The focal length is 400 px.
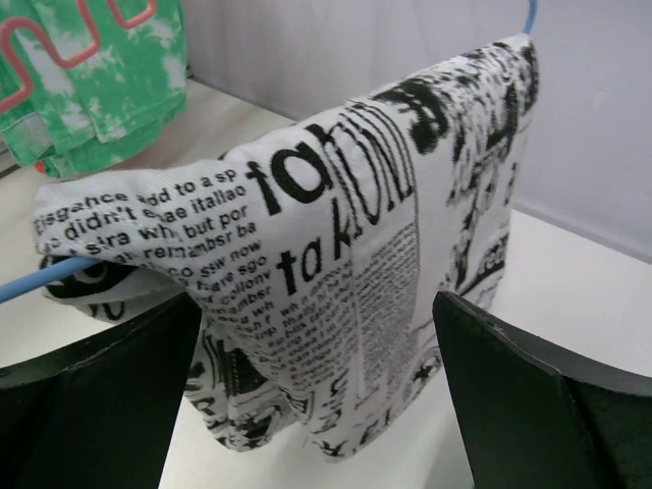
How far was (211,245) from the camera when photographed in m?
0.11

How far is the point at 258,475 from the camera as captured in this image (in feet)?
1.19

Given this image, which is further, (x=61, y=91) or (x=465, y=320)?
(x=61, y=91)

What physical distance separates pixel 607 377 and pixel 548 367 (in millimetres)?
10

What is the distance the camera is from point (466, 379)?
4.70 inches

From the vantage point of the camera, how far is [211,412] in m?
0.17

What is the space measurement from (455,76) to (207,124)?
607 mm

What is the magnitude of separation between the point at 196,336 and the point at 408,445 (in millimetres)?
309

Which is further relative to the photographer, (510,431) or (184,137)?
(184,137)

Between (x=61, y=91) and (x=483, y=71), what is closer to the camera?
(x=483, y=71)

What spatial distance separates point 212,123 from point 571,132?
1.831 feet

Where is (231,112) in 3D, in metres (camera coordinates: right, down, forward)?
(-0.173, -0.249, 0.731)

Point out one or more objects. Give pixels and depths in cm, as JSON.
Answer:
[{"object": "trousers", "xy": [387, 214], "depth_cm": 15.6}]

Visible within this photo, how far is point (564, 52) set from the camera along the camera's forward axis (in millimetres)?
451

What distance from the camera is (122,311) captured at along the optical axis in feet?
0.42

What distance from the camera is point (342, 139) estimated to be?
5.42 inches

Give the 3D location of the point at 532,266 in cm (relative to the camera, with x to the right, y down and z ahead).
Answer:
(26.8, 2.4, 51.6)

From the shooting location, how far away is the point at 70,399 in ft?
0.24
